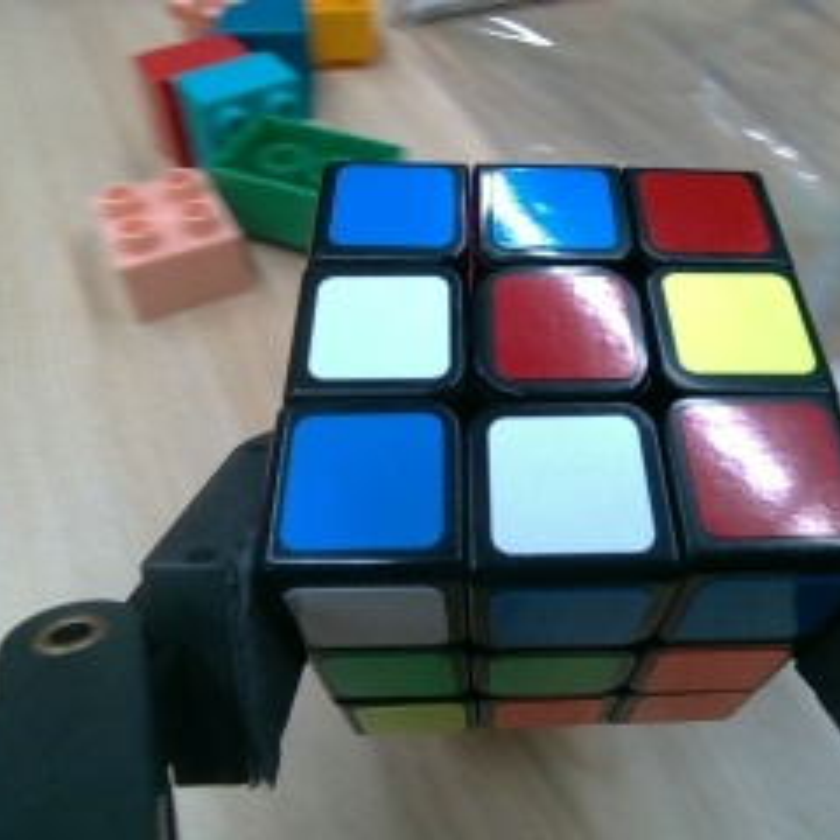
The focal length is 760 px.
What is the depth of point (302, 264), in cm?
22.4
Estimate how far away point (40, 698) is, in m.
0.055
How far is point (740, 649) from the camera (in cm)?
8.2
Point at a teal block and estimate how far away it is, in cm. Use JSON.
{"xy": [243, 89], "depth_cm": 22.5}
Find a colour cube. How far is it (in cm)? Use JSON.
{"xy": [572, 533], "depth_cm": 6.8}
